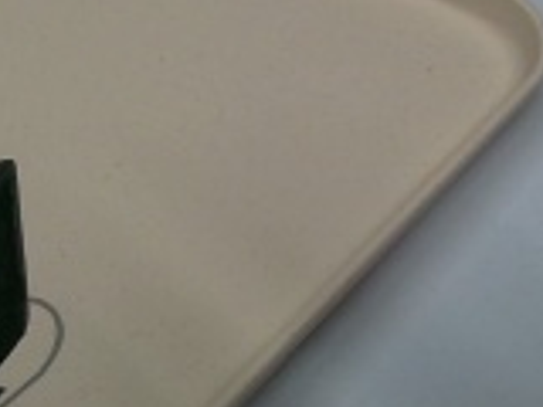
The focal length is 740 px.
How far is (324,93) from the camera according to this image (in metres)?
0.21

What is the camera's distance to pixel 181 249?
182 millimetres

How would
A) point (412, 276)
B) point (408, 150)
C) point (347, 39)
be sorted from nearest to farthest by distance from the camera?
point (412, 276), point (408, 150), point (347, 39)

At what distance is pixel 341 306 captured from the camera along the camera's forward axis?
17.3 cm

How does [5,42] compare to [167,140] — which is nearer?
[167,140]

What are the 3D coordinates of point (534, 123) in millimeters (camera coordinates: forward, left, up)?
(205, -75, 23)

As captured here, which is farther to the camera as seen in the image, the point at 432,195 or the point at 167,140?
the point at 167,140

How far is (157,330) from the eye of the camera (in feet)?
0.56

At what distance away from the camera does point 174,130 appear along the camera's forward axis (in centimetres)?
20.6

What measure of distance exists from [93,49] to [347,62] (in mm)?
79

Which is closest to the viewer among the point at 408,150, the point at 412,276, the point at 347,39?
the point at 412,276

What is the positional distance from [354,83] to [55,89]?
0.287 ft

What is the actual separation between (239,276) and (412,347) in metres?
0.04

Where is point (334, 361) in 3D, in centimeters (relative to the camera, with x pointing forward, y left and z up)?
(16.5, -1.4, -3.4)

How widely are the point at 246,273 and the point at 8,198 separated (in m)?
0.10

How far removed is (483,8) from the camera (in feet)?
0.74

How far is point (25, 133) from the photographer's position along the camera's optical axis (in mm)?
207

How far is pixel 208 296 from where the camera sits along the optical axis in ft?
0.57

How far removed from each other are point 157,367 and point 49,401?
23 millimetres

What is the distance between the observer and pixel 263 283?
0.573ft

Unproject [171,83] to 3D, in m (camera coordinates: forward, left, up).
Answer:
(0.217, 0.029, 0.036)

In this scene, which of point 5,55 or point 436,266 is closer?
point 436,266
